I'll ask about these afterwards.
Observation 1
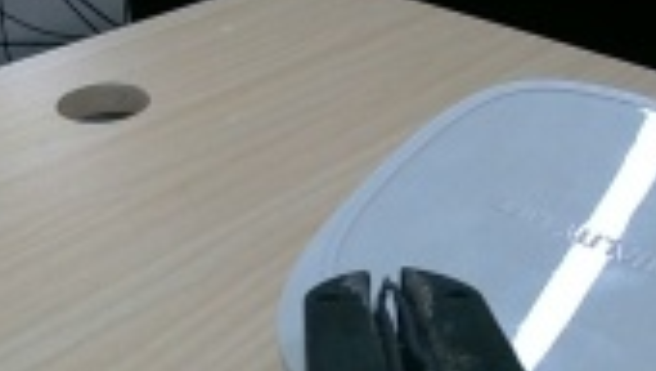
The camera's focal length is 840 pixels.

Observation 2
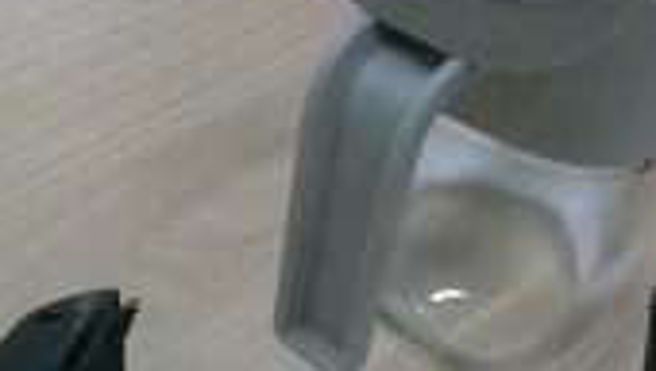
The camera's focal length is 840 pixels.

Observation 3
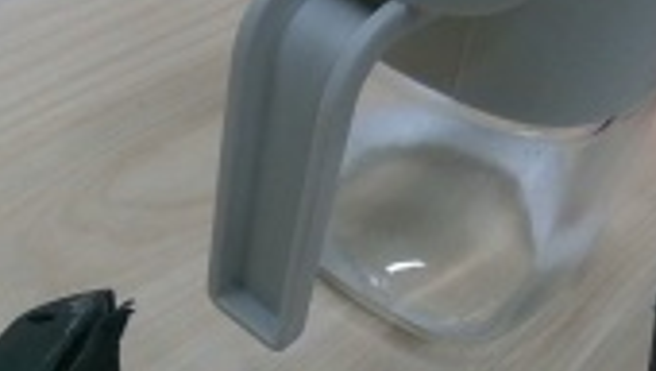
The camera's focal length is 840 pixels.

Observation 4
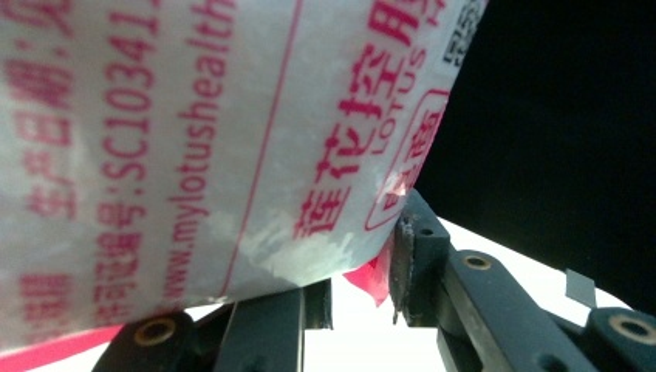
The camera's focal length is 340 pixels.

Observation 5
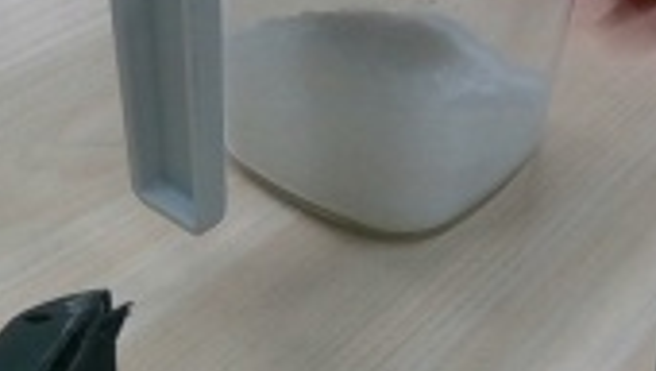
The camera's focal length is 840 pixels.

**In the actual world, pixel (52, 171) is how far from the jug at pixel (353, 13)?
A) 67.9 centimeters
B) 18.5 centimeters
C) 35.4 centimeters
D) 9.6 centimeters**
D

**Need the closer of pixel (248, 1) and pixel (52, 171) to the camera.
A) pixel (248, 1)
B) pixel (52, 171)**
A

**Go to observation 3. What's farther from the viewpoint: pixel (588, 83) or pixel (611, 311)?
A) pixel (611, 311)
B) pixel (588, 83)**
A

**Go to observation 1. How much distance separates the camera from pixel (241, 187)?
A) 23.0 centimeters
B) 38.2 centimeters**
B

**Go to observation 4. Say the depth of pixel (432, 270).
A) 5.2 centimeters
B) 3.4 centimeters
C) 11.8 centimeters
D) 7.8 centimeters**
D

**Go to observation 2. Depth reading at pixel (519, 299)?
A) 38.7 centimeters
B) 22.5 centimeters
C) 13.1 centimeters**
B

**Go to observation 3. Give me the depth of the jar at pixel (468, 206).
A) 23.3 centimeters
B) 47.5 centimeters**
A

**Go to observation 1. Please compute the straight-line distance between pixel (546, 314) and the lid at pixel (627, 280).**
1.5 centimeters.

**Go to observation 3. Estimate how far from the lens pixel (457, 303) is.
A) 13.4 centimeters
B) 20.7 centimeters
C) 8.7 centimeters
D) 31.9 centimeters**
B

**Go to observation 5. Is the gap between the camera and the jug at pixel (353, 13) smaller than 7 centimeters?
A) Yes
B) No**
B

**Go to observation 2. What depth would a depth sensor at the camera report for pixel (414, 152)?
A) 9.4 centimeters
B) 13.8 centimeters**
B

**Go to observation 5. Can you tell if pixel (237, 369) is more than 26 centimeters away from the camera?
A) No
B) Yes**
A

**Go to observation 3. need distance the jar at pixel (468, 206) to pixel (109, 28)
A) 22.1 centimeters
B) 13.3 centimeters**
B

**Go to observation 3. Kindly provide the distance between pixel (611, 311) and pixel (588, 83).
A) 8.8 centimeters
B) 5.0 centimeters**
A

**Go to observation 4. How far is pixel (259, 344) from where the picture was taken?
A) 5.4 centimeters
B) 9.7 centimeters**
A

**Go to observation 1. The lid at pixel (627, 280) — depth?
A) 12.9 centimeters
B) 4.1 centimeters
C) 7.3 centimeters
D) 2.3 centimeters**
A

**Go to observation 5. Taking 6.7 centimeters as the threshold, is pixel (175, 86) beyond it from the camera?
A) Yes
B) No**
A

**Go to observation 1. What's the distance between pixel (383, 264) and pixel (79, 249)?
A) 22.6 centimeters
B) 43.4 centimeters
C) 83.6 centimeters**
A

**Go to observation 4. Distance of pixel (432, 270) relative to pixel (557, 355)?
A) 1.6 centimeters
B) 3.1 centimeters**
B

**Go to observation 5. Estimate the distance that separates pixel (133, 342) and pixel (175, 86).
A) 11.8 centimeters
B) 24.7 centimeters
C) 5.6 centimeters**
C

